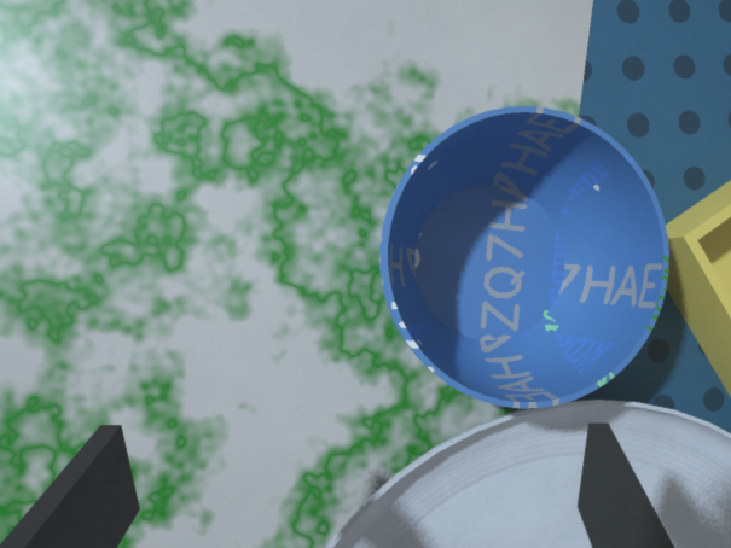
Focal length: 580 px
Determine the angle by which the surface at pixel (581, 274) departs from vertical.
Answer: 36°
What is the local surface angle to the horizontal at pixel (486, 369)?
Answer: 64°
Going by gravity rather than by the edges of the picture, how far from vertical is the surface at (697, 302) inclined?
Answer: 0°
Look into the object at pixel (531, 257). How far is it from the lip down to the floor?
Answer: 4 cm
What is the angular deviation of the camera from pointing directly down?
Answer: 5°
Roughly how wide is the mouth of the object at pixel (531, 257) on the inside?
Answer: 8 cm
